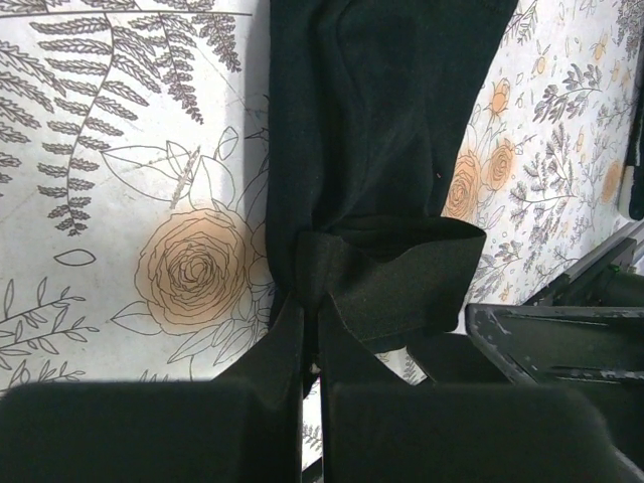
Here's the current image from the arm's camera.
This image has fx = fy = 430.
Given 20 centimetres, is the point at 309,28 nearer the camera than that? yes
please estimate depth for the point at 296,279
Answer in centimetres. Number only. 14.4
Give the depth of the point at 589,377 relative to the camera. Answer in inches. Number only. 6.1
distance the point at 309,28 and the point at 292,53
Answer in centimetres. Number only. 1.2
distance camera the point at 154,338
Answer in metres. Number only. 0.131
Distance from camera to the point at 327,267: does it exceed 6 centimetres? yes
